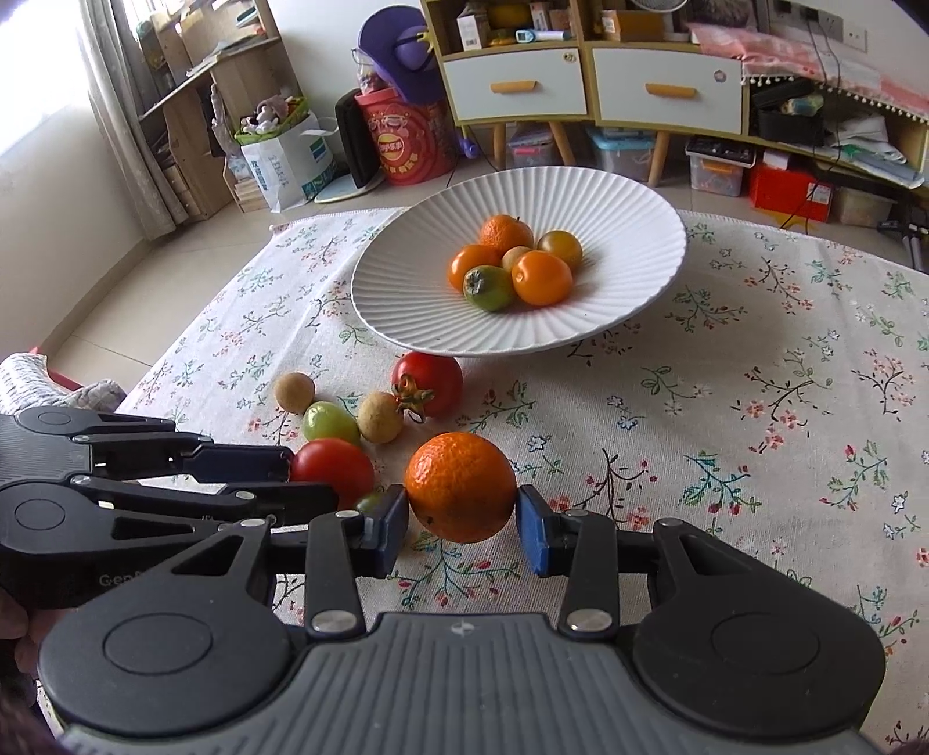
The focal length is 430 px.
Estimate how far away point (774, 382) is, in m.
0.193
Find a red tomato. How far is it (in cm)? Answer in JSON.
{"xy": [427, 384], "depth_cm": 21.1}
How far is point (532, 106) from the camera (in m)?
0.912
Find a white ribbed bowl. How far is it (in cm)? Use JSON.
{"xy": [630, 234], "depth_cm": 24.7}
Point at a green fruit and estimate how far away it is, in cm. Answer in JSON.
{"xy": [488, 287], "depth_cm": 24.0}
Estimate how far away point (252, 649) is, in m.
0.046
